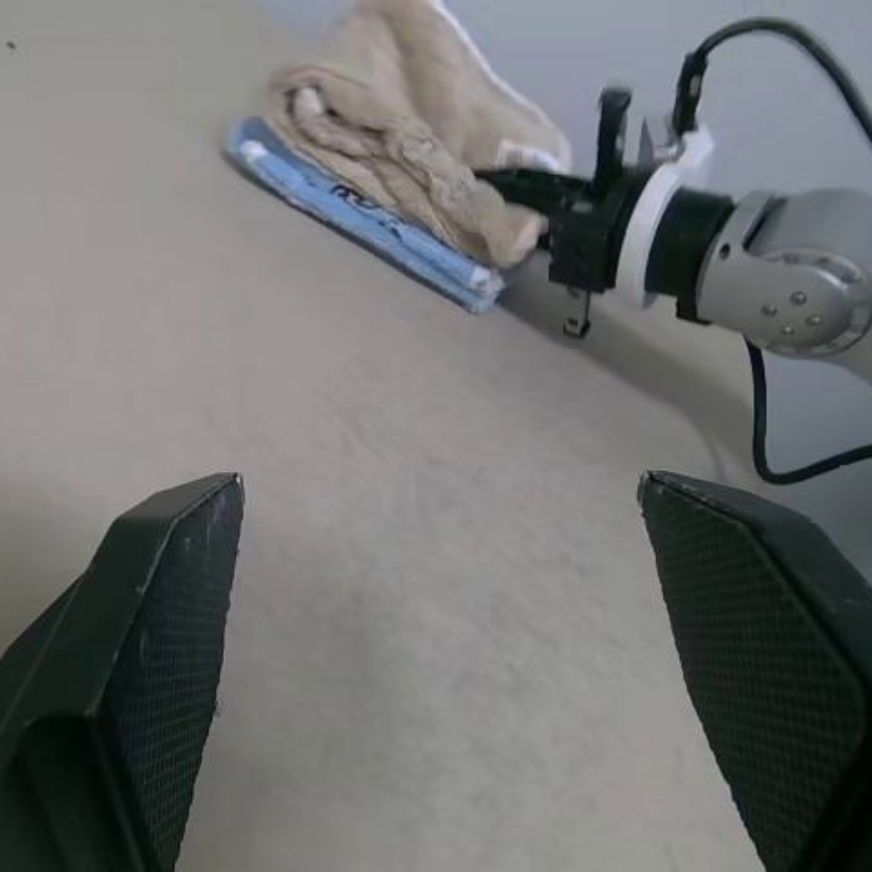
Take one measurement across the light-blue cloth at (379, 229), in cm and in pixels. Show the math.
True size ≈ 16.9 cm
Edges: (232, 132), (493, 304)
Size in the image = √((493 − 232)² + (304 − 132)²) = 313 px
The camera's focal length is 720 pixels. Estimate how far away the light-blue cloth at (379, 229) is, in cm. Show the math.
Distance = focal length × true size ÷ size in the image = 720 × 16.9 ÷ 313 = 38.9 cm
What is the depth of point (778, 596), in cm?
6.8
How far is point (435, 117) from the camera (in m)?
0.37
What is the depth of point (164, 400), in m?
0.23
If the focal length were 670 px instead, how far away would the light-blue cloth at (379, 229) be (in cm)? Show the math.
Distance = focal length × true size ÷ size in the image = 670 × 16.9 ÷ 313 = 36.2 cm
